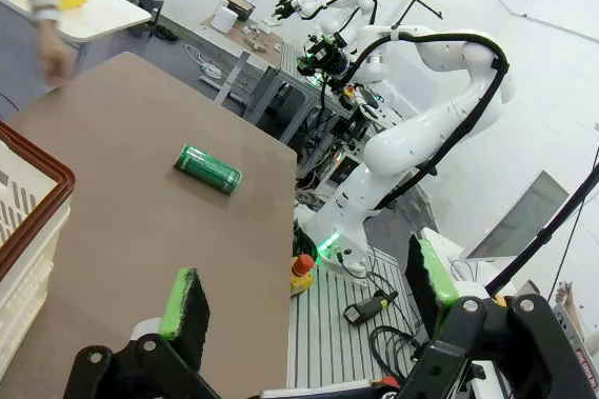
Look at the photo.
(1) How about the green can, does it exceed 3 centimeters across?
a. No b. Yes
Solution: b
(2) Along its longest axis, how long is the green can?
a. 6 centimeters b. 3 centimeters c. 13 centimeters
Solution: c
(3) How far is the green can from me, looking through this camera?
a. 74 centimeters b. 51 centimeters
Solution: a
